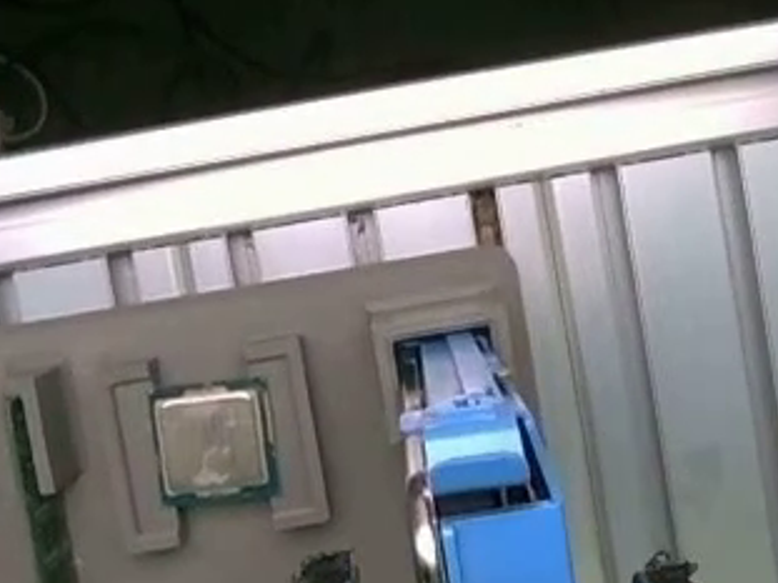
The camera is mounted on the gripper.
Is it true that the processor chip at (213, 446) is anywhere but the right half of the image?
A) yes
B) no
A)
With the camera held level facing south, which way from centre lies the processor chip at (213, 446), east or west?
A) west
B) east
B)
